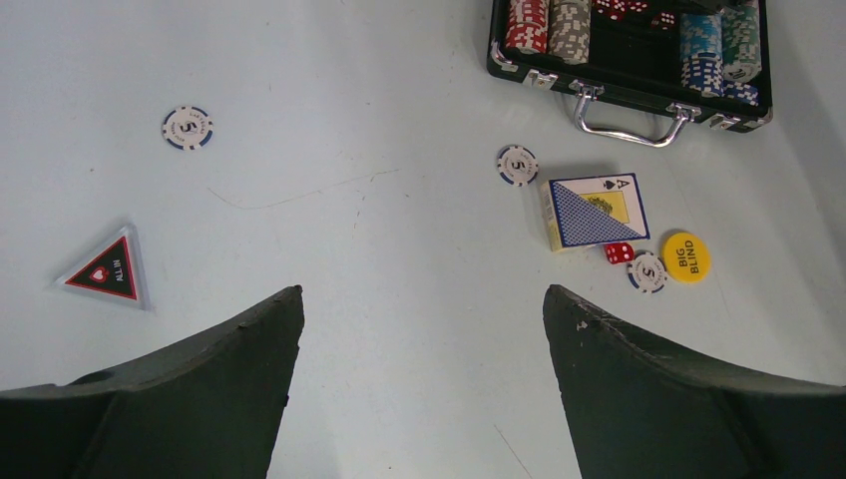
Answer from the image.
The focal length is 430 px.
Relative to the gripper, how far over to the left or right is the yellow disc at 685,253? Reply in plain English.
Approximately 25.6 cm right.

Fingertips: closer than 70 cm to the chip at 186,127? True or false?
true

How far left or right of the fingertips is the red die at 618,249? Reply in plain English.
Something like 18.4 cm right.

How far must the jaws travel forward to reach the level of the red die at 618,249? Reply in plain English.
The red die at 618,249 is 17.2 cm ahead.

